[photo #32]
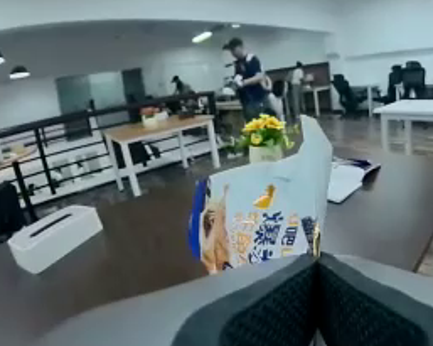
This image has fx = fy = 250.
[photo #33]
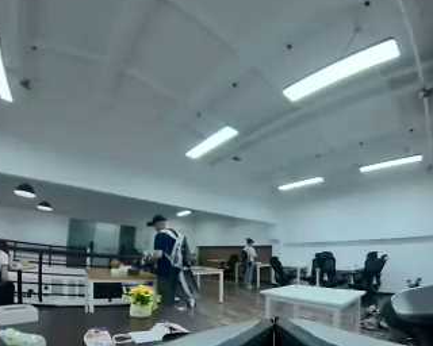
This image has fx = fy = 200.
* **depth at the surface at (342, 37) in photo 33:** 214.5 cm
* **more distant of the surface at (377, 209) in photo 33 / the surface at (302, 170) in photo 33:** The surface at (302, 170) in photo 33
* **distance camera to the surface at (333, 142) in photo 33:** 403.4 cm
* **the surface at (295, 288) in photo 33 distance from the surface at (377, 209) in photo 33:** 391.7 cm
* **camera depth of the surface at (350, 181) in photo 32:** 63.2 cm
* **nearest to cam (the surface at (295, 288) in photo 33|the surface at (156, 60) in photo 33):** The surface at (295, 288) in photo 33
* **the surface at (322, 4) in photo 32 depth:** 493.8 cm
